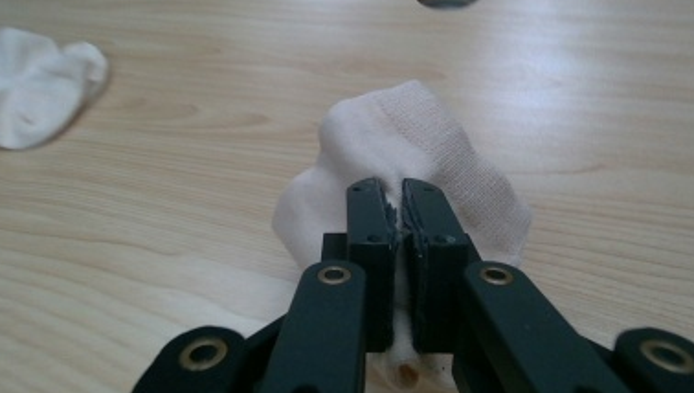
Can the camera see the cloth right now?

yes

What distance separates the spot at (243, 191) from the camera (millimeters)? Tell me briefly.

206 mm, roughly.

